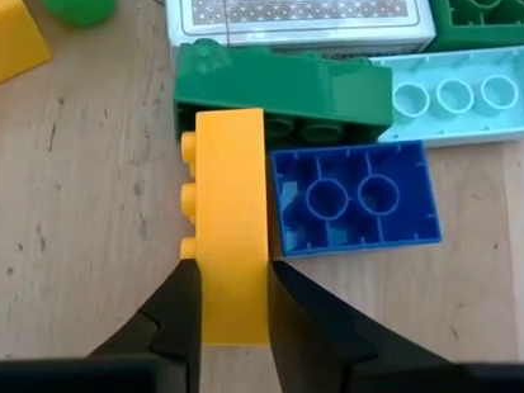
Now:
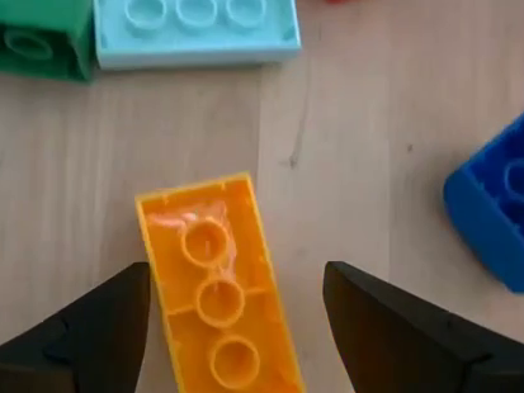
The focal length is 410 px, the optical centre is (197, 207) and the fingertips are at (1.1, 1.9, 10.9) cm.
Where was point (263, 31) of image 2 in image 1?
[513, 112]
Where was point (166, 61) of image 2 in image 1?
[430, 144]
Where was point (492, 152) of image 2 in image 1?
out of view
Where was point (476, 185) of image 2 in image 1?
out of view
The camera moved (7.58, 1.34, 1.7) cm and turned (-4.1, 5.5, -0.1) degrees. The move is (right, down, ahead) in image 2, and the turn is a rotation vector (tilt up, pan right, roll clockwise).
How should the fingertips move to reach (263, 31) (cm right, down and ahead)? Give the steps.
In image 1: (513, 112)
Lens distortion: small
Corrected for the turn = (513, 112) rotated by (4.1, -5.5, 0.1) degrees = (460, 88)
Shift in x = 460 − 263 = 197 px
Pixels from centre = 460 − 197 = 263 px
Depth = (focal length × move right − pixels from centre × move ahead) / shift = (410 × 7.58 − 263 × 1.7) / 197 = (3107.8 − 447.1) / 197 = 2660.7 / 197 = 13.5 cm
Right of the camera = (x − centre x) × depth / focal length = (263 − 197) × 13.5 / 410 = 2.2 cm
Down from the camera = (y − centre y) × depth / focal length = (31 − 207) × 13.5 / 410 = -5.8 cm
Offset = (right, down, depth) − fingertips = (2.2, -5.8, 13.5) − (1.1, 1.9, 10.9) = (1.1, -7.7, 2.6) cm
Would the fingertips close on that exact spot? no
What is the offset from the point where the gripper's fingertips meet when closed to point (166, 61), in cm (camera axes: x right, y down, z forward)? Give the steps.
In image 1: (430, 144)
Lens distortion: small
Corrected for the turn = (430, 144) rotated by (4.1, -5.5, 0.1) degrees = (383, 118)
Shift in x = 383 − 166 = 217 px
Pixels from centre = 383 − 197 = 186 px
Depth = (focal length × move right − pixels from centre × move ahead) / shift = (410 × 7.58 − 186 × 1.7) / 217 = (3107.8 − 316.2) / 217 = 2791.6 / 217 = 12.9 cm
Right of the camera = (x − centre x) × depth / focal length = (166 − 197) × 12.9 / 410 = -1.0 cm
Down from the camera = (y − centre y) × depth / focal length = (61 − 207) × 12.9 / 410 = -4.6 cm
Offset = (right, down, depth) − fingertips = (-1.0, -4.6, 12.9) − (1.1, 1.9, 10.9) = (-2.1, -6.5, 2.0) cm
Would the fingertips close on that exact spot? no
